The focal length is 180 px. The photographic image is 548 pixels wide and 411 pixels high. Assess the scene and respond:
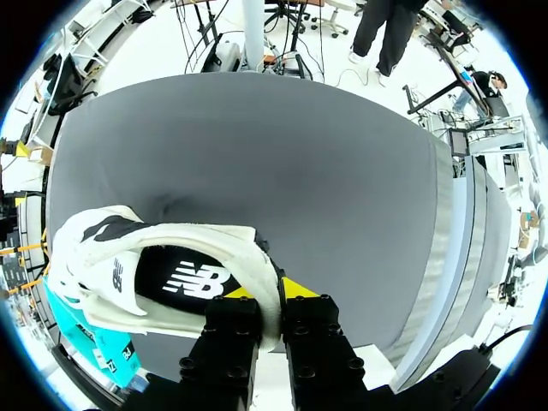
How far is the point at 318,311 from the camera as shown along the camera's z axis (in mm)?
77

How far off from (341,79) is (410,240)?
138.8 cm

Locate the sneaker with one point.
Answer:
(129, 274)

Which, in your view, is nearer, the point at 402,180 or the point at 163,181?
the point at 163,181

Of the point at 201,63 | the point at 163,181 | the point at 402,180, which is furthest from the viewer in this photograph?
the point at 201,63

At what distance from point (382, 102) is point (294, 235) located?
152.7 centimetres

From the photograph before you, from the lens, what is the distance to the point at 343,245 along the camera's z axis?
0.359 metres

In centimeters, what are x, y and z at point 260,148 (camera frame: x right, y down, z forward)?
(-2.4, -12.3, 34.9)

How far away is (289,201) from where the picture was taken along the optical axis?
1.157 feet

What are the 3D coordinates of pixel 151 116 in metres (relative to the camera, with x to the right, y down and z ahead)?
(-0.307, -0.235, 0.336)

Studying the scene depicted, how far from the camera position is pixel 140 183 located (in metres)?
0.337

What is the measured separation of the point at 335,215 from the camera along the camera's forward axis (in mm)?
357

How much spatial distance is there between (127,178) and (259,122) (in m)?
0.348

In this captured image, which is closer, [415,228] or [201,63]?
[415,228]

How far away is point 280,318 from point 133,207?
0.423 metres

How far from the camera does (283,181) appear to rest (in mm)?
352

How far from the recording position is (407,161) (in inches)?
14.41

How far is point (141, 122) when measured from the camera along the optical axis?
1.098 feet
